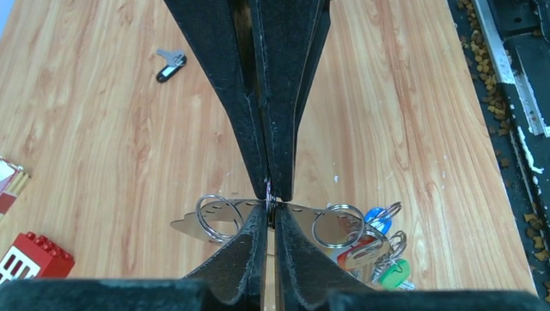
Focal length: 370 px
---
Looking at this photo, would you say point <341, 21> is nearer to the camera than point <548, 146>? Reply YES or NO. NO
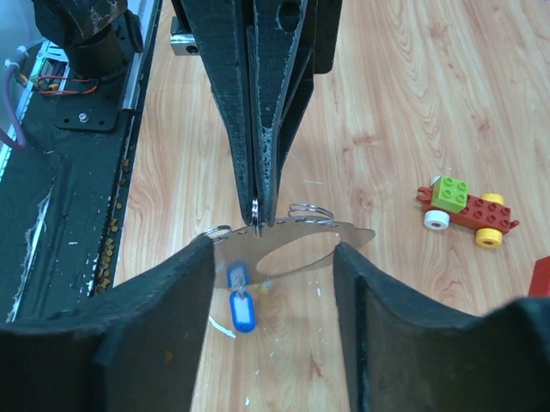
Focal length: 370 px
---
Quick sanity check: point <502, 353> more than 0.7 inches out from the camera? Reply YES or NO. YES
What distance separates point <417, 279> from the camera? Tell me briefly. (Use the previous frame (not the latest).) The distance between the lens and point <417, 279> is 11.5 inches.
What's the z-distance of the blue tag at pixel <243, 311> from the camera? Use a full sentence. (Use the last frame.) Relative to the camera, the blue tag at pixel <243, 311> sits at a depth of 13.7 inches.
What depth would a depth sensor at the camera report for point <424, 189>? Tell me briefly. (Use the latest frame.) The camera sees point <424, 189> at a depth of 16.9 inches.
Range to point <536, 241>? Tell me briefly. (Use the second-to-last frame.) Looking through the camera, point <536, 241> is about 11.2 inches away.
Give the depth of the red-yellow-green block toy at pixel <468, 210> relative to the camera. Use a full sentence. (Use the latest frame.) The red-yellow-green block toy at pixel <468, 210> lies at roughly 16.2 inches from the camera.
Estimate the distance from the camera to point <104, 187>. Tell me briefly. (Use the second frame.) Point <104, 187> lies at roughly 16.5 inches from the camera.
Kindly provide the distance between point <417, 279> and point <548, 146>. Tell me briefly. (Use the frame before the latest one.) Point <417, 279> and point <548, 146> are 6.2 inches apart.
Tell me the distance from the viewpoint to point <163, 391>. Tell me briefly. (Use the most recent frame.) The camera sees point <163, 391> at a depth of 3.2 inches.
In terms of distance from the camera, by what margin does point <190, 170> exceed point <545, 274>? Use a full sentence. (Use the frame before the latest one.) The camera's distance to point <190, 170> is greater than its distance to point <545, 274> by 5.3 inches.
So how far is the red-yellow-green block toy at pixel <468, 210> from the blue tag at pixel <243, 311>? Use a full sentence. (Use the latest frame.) In the real scene, the red-yellow-green block toy at pixel <468, 210> and the blue tag at pixel <243, 311> are separated by 10.8 inches, point to point.
